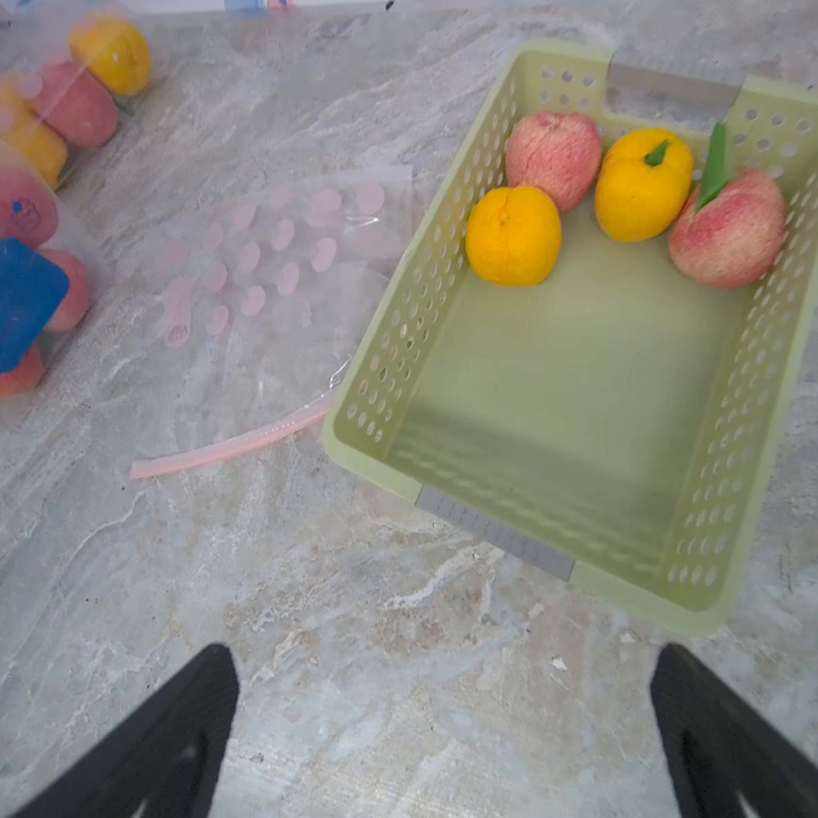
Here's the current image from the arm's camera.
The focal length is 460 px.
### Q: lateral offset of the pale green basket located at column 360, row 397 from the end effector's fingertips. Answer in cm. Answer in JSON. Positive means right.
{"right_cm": -5.4}

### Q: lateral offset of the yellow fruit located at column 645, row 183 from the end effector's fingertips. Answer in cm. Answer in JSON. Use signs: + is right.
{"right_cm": 13.0}

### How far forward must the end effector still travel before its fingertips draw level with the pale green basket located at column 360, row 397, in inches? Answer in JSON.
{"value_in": 7.2}

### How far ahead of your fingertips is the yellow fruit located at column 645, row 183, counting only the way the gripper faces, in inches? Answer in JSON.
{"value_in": 11.0}

